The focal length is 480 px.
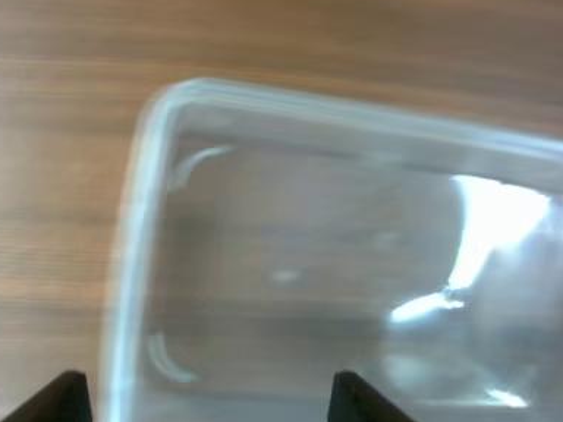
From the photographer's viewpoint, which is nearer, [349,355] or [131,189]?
[131,189]

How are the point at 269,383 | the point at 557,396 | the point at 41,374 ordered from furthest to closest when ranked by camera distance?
the point at 557,396 > the point at 269,383 > the point at 41,374

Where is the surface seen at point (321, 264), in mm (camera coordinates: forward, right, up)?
(311, 25, -34)

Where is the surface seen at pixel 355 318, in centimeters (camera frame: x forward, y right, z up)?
(32.1, 4.8, -7.1)

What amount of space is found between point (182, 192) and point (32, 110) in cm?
9.7

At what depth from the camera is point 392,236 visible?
32.4cm

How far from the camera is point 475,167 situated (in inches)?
13.25

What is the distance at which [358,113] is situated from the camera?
1.016 ft

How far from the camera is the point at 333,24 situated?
0.300 meters

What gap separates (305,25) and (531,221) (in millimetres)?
205

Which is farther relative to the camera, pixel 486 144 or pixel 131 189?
pixel 486 144

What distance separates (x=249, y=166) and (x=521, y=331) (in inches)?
9.02

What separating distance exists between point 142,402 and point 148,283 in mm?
76

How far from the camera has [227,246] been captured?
0.293m

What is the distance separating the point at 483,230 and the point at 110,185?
0.248 meters

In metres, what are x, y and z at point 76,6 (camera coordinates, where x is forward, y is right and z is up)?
(0.256, -0.115, 0.115)

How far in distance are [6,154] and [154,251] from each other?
0.331ft

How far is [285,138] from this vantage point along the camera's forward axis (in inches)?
11.71

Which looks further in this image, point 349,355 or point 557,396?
point 557,396

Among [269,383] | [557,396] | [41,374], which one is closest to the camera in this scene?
[41,374]

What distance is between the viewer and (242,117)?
28.9 cm

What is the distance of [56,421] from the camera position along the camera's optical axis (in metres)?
0.070

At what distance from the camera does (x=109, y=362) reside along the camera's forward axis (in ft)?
0.909
